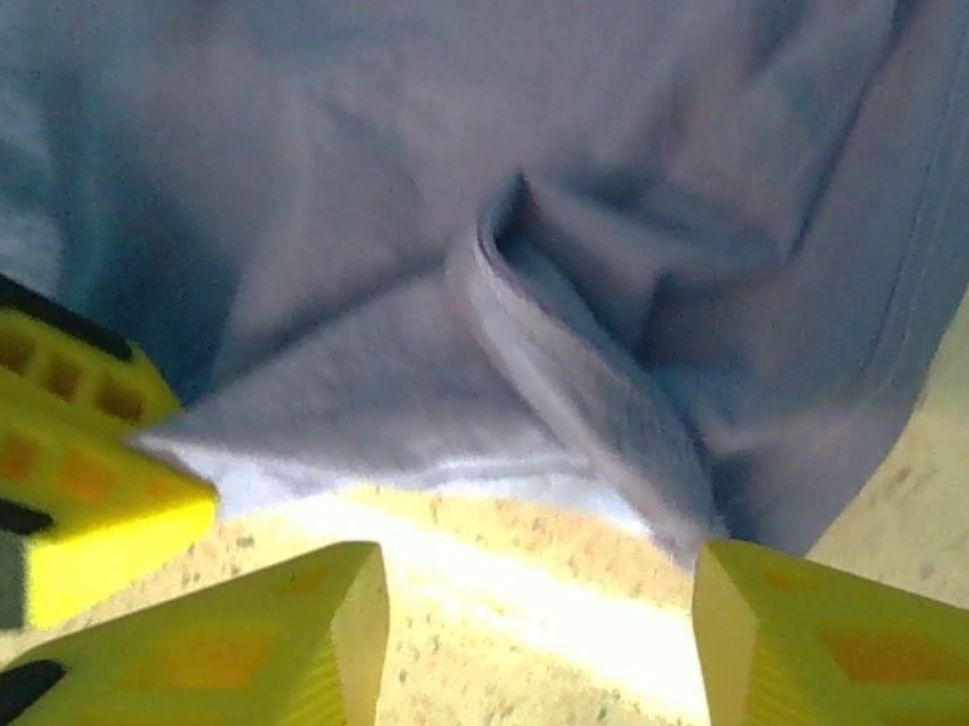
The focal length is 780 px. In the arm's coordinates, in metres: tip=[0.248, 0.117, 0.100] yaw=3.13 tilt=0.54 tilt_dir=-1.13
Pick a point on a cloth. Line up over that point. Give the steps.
Cloth: pixel (550, 154)
Where the gripper would land: (619, 473)
Error right in the picture ≈ -0.020 m
Error up in the picture ≈ 0.070 m
Picture right, in the arm's axes = (cos(yaw), sin(yaw)) = (cos(3.13), sin(3.13)) = (-1.000, 0.012)
Picture up, in the arm's axes = (-sin(yaw), cos(yaw)) = (-0.012, -1.000)
Move = error right × picture right + error up × picture up = -0.020 × (-1.000, 0.012) + 0.070 × (-0.012, -1.000) = (0.019, -0.070) m
Target = tip + move = (0.248, 0.117) + (0.019, -0.070) = (0.267, 0.047) m
Distance to move = √(0.019² + (-0.070)²) = 0.073 m
Lined up before the move (within 0.02 m)? 0.073 ≥ 0.02, so no
